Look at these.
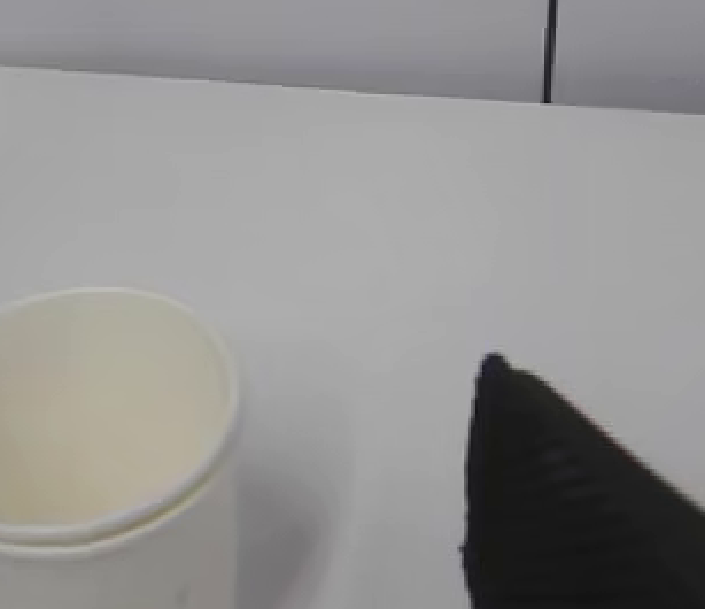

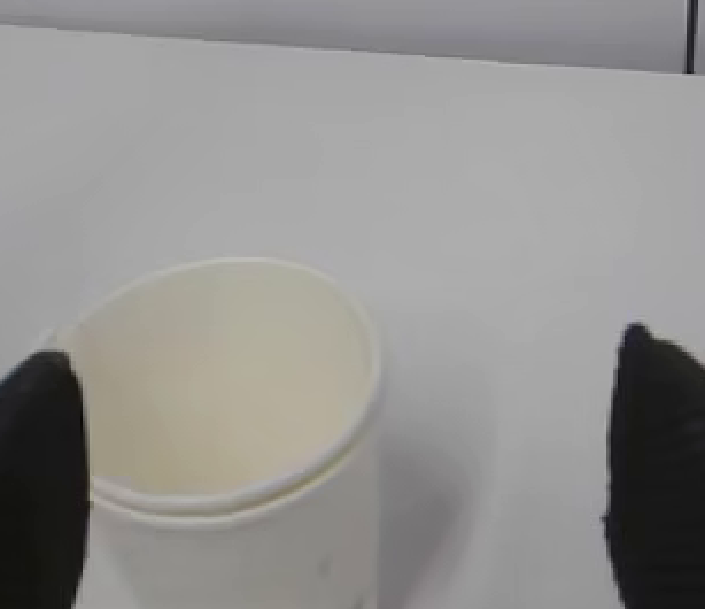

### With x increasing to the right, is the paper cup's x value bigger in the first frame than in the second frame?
No.

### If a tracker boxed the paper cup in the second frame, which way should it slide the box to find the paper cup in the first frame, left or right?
Left.

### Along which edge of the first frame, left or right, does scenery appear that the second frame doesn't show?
Right.

